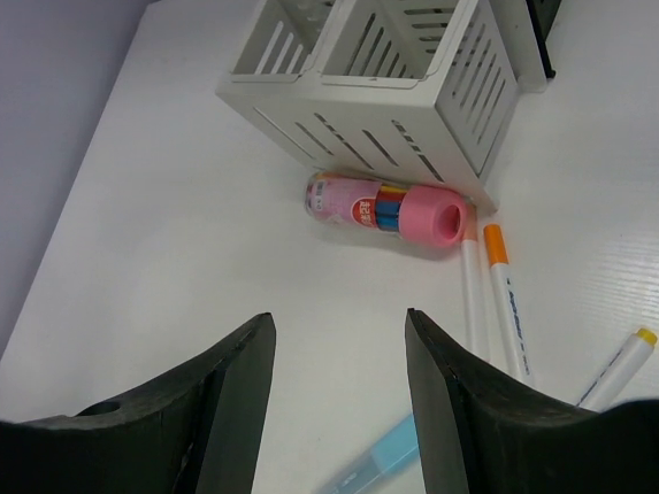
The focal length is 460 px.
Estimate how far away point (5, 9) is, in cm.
62.7
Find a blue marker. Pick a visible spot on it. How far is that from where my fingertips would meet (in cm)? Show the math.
Where the fingertips would meet: at (339, 321), depth ≈ 14.9 cm
Blue marker: at (395, 452), depth ≈ 30.0 cm
Ahead = object depth − fingertip depth = 30.0 − 14.9 = 15.1 cm
Right of the fingertips ≈ 3.2 cm
Down from the fingertips ≈ 10.6 cm
Total distance = √(ahead² + right² + down²) = √(15.1² + 3.2² + 10.6²) = 18.7 cm
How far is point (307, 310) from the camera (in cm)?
39.3
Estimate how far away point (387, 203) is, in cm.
33.4
